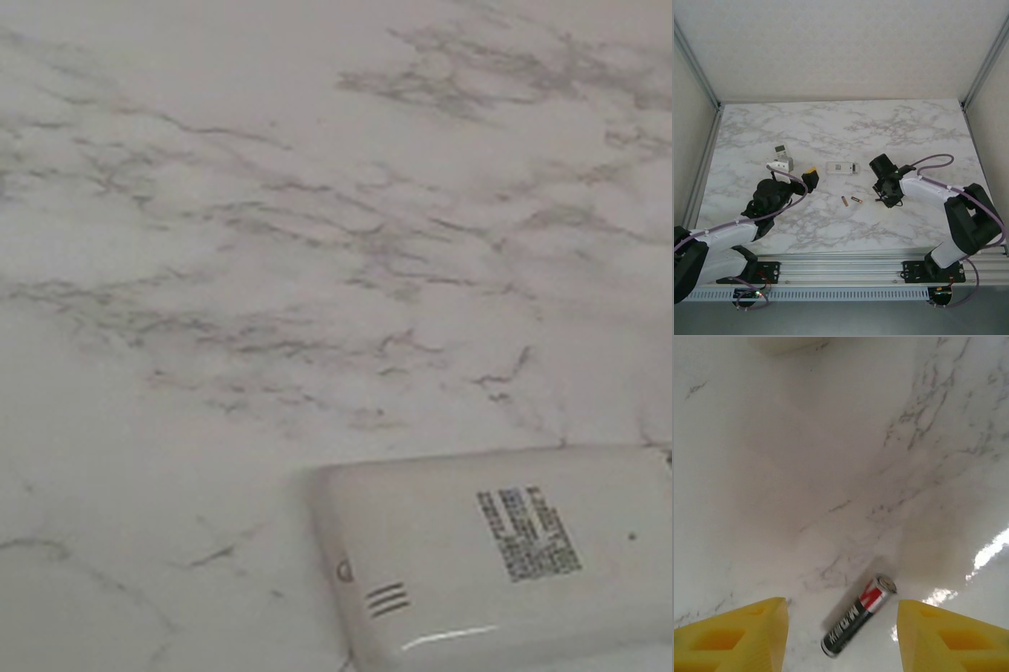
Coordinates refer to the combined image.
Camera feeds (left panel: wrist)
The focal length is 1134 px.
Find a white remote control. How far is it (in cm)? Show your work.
Position in the image: (529, 557)
Opposite edges: (533, 452), (569, 656)
Apparent size = √((569 − 533)² + (656 − 452)²) = 207 px
Real size ≈ 5.3 cm
Distance = focal length × real size / apparent size = 1134 × 5.3 / 207 = 29.0 cm
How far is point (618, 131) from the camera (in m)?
0.486
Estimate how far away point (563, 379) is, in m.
0.357
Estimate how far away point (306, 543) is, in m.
0.279
